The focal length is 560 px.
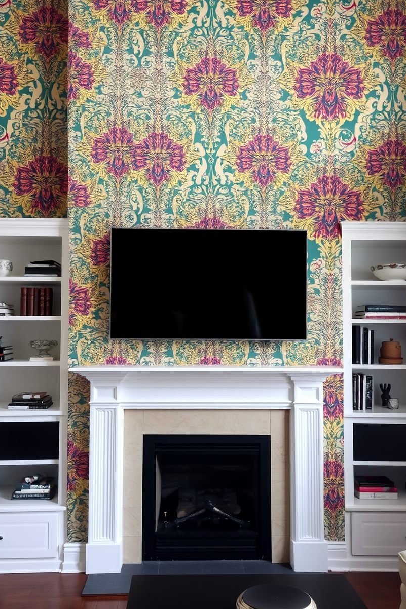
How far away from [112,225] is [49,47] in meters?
1.29

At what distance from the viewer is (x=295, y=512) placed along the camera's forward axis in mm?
3196

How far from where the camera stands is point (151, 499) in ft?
10.6

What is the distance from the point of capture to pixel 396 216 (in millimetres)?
3373

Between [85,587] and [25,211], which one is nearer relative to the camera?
[85,587]

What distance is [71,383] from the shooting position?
10.8 feet

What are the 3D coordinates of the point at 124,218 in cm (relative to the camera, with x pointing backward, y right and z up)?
(-330, -47, 51)

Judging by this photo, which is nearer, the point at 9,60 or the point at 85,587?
the point at 85,587

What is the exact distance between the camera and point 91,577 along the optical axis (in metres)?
3.08

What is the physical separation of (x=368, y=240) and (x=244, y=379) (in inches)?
43.7

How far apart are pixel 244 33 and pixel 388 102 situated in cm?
98

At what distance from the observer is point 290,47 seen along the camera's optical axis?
3.37 meters

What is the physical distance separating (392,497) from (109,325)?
6.44 ft

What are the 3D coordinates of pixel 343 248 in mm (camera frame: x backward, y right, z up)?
(-3321, 841, 335)

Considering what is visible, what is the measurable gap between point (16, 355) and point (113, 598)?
61.5 inches

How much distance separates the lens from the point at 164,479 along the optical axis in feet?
11.1

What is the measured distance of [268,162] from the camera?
3.34 meters

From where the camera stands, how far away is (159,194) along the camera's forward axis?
3312mm

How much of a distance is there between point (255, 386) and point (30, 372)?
1449 millimetres

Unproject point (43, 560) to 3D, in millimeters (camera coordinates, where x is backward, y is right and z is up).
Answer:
(-3212, -912, -1468)
